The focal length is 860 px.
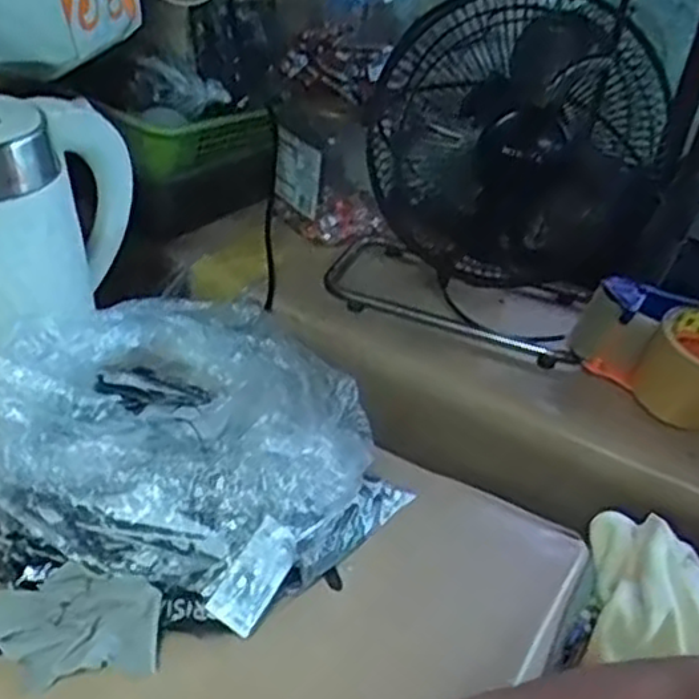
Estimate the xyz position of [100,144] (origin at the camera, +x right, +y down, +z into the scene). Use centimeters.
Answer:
(-20.7, -17.0, 71.1)

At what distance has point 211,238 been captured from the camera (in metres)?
0.98

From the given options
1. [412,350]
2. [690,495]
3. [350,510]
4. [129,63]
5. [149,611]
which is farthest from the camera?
[129,63]

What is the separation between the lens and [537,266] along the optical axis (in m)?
0.96

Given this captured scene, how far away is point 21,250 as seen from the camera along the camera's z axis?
2.049 feet

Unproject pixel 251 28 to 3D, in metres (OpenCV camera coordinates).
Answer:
(-0.113, -0.372, 0.999)

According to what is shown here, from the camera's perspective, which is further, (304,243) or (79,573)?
(304,243)

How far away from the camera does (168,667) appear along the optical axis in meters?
0.65

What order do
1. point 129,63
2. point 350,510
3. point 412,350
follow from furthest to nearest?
point 129,63 → point 412,350 → point 350,510

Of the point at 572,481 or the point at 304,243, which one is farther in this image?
the point at 304,243

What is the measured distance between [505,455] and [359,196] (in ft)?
1.25

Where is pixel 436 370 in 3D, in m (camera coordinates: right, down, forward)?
(0.084, 0.020, 0.831)

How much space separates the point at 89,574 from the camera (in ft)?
1.66

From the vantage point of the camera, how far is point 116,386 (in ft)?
2.12

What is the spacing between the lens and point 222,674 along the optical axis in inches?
25.56

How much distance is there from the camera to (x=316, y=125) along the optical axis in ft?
3.34

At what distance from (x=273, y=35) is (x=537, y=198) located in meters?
0.39

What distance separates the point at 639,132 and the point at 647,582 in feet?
1.44

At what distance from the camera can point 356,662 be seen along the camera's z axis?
2.114 ft

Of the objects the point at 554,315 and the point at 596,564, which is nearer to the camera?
the point at 596,564

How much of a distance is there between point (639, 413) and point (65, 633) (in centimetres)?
53.4

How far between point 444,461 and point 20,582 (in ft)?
1.53

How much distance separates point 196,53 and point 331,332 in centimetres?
40.0
